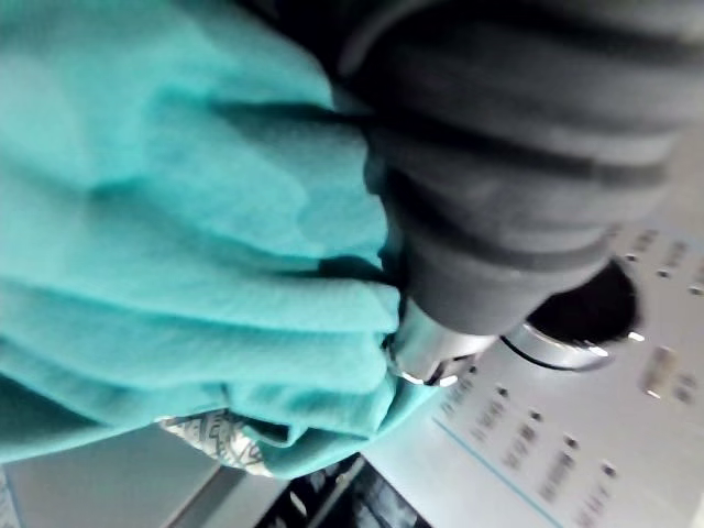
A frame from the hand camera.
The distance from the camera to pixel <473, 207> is 5.2 centimeters.
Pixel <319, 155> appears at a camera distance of 6.3 centimeters.
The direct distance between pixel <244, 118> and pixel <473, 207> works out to 4.4 centimeters.
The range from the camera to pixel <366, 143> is 6.2 centimeters.
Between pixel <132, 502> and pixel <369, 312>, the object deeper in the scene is pixel <132, 502>.
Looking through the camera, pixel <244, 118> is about 6.1 centimeters away.
